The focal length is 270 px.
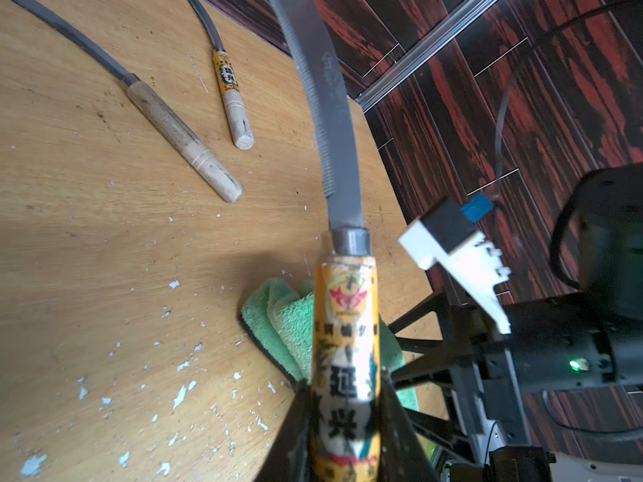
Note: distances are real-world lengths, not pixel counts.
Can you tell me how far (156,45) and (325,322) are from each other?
384 millimetres

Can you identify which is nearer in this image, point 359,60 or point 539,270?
point 539,270

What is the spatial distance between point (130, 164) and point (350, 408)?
0.273 meters

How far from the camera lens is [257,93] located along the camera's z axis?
1.383 ft

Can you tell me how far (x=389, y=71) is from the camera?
2.280 feet

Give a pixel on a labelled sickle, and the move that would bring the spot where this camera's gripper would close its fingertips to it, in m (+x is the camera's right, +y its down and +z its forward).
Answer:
(233,100), offset (-0.114, -0.214, 0.252)

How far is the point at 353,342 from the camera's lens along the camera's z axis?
0.066m

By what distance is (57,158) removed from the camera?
8.49 inches

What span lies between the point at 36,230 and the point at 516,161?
720 mm

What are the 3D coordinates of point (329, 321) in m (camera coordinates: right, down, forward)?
(0.002, 0.019, 0.068)

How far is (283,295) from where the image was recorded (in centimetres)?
25.1

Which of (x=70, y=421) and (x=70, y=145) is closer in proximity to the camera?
(x=70, y=421)

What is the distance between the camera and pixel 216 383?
0.757 feet

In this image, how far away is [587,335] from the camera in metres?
0.152

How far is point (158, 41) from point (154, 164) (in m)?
0.159

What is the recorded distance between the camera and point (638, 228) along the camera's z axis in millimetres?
112

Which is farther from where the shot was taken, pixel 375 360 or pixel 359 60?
pixel 359 60

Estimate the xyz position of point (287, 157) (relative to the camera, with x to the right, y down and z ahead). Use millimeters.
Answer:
(-49, -118, 415)

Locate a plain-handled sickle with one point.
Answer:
(183,137)
